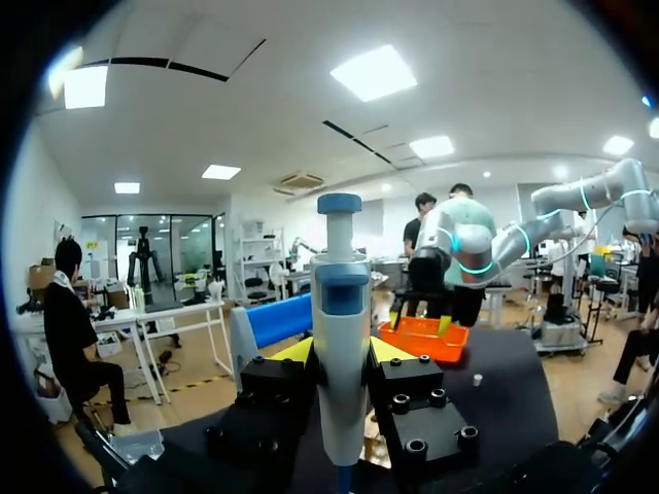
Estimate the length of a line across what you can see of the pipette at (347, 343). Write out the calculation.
True size ~ 2.5 cm
Edge pixels: (313, 343), (369, 343)
Apparent size = 369 - 313 = 56 px
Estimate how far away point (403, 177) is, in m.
4.10
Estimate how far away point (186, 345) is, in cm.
220.0
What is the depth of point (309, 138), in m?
2.60
